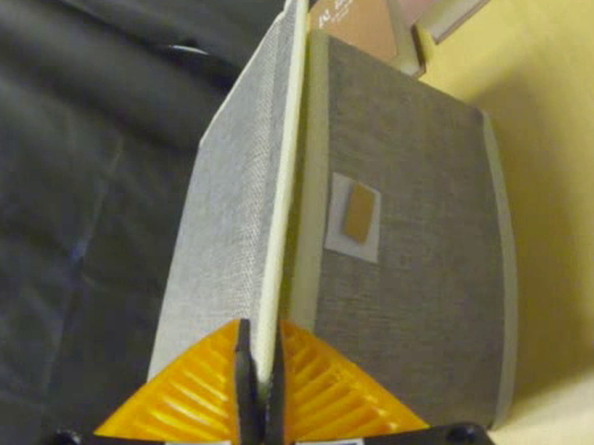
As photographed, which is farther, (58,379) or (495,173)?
(58,379)

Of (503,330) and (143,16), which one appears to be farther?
(143,16)

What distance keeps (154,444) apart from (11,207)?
89.4 centimetres

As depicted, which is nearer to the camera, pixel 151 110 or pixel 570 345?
pixel 570 345

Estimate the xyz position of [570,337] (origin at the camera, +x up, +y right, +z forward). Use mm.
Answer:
(-87, 166, 218)

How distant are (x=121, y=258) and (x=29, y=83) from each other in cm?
50.6

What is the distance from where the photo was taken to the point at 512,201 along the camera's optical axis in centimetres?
28.7

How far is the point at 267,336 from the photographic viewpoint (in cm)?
13.0

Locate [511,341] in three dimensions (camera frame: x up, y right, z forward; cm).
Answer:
(-9.3, 13.8, 24.8)

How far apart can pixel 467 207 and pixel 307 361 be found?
0.574 feet

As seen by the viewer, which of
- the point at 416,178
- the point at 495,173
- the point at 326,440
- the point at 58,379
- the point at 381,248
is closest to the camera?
the point at 326,440

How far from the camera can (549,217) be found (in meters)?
0.257

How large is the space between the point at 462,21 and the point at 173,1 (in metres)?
0.753

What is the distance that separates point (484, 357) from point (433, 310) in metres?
0.061

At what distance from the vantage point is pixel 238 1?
33.00 inches

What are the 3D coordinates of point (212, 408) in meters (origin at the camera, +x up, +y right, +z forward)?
(-0.054, -0.020, 0.098)

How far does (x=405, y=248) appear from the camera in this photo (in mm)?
210

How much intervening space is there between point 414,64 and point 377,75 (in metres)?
0.186

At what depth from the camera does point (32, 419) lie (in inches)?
27.41

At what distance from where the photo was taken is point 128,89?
90.3cm

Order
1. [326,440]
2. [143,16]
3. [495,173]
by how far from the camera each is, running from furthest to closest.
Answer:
1. [143,16]
2. [495,173]
3. [326,440]

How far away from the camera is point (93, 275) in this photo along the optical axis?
834 mm

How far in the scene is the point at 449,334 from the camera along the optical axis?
21.2cm
